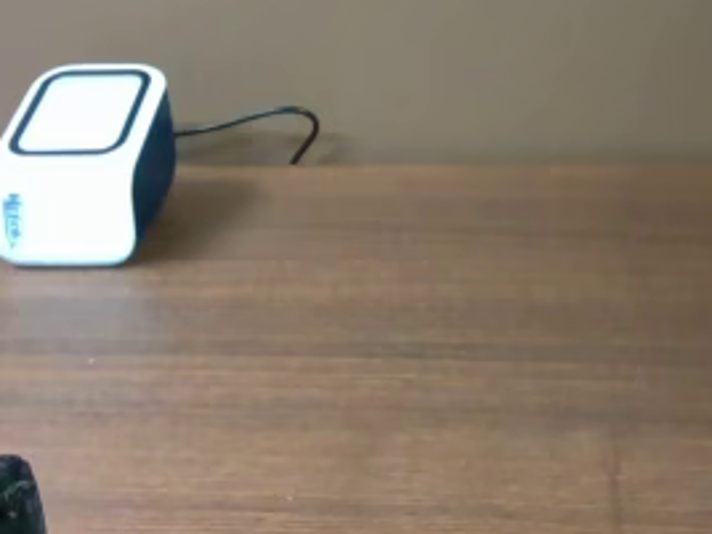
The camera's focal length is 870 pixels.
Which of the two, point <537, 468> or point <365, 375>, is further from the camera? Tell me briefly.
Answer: It's point <365, 375>.
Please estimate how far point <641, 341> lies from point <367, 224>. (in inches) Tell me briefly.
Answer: About 7.7 inches apart.
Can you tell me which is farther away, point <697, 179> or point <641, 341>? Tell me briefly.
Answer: Point <697, 179> is farther.
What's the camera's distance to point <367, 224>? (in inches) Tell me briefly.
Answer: Roughly 21.5 inches.
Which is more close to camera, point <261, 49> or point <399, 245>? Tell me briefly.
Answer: Point <399, 245> is nearer.
